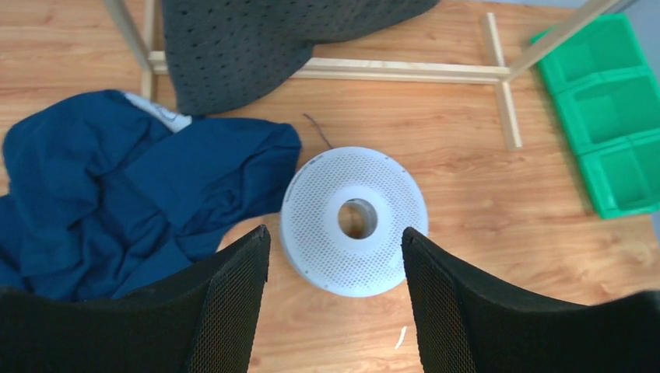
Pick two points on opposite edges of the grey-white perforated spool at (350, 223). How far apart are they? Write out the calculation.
True size ≈ 19.8 cm
Edges: (319, 287), (384, 156)
Size in the image = √((384 - 319)² + (287 - 156)²) = 146 px
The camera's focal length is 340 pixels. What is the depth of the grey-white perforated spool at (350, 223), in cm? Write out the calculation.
Depth = focal length · true size / size in the image = 340 · 19.8 / 146 = 46.1 cm
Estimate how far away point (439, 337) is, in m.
0.095
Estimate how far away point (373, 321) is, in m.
0.484
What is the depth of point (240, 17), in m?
0.303
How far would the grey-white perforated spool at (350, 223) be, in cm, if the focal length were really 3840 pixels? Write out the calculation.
Depth = focal length · true size / size in the image = 3840 · 19.8 / 146 = 520.8 cm
